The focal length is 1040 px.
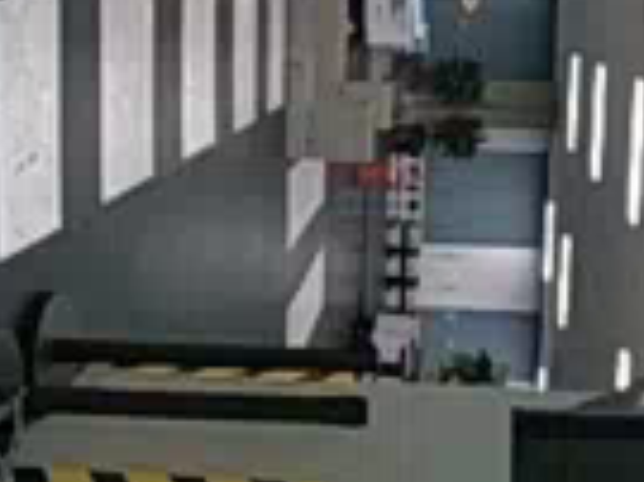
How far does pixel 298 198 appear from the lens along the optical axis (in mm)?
7339

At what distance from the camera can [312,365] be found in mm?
2728

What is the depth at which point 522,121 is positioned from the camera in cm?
1064.0

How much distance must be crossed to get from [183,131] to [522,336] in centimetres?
742.4

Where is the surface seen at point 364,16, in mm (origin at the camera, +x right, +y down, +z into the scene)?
(394, -2013, 9126)

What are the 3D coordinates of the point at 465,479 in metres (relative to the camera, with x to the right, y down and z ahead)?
(0.338, 0.550, 2.464)

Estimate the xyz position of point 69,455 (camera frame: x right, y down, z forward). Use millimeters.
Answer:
(-597, 506, 2588)

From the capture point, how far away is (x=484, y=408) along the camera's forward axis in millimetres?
2932

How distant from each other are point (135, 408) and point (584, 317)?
8.185 meters

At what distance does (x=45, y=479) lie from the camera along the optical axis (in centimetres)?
247.8

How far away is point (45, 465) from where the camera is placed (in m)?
2.539

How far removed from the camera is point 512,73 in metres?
10.610

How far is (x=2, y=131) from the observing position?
248.2 cm

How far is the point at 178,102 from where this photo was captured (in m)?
4.004

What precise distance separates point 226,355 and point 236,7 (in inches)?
102.72

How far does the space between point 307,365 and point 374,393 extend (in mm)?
360
